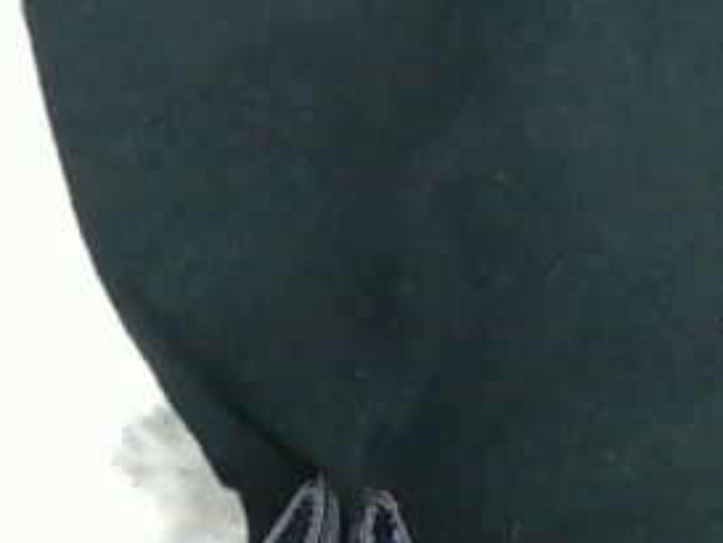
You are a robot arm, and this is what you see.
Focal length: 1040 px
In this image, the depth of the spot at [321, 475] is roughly 166 mm.
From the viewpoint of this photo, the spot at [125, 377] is 163 mm away.
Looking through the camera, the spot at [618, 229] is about 174 mm away.
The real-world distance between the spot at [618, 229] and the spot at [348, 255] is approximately 45 mm.
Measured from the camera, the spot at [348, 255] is 170 mm away.
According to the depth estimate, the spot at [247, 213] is 167 mm from the camera.
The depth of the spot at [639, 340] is 173 mm.
